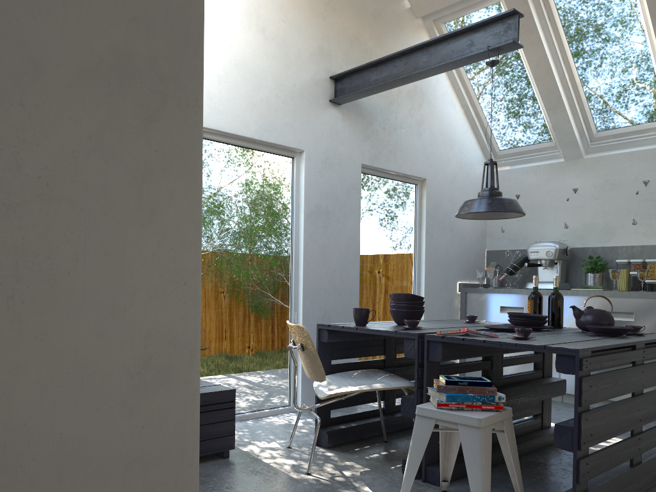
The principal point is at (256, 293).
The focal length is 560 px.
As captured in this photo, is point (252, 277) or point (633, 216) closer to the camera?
point (252, 277)

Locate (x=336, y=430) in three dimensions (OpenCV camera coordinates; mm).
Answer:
(489, 883, 3612)

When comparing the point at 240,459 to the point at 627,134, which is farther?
the point at 627,134

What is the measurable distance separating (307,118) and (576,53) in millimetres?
2605

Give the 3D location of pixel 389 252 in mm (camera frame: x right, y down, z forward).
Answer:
(1250, -399, 5354)

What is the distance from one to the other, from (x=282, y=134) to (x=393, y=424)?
2332 millimetres

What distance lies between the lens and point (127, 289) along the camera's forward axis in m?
1.64

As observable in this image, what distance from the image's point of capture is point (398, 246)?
5445mm

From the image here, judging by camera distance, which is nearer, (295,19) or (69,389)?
(69,389)

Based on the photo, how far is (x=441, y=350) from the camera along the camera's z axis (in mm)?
2914

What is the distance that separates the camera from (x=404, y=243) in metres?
5.50

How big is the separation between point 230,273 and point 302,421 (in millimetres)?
1246

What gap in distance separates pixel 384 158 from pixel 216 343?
2427mm

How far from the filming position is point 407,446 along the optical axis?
3667mm

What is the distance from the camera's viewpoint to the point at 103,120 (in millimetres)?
1579

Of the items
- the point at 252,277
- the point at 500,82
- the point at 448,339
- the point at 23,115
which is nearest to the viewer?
the point at 23,115

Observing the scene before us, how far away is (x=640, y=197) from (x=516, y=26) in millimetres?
2628

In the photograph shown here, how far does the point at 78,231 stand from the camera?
60.7 inches

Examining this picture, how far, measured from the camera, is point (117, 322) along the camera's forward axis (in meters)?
1.62

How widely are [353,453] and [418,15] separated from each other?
426cm

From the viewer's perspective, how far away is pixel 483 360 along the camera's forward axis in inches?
135

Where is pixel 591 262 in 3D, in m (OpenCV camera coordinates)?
(3.17, -0.29, 5.34)

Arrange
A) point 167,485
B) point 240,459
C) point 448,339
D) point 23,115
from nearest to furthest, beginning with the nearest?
point 23,115, point 167,485, point 448,339, point 240,459
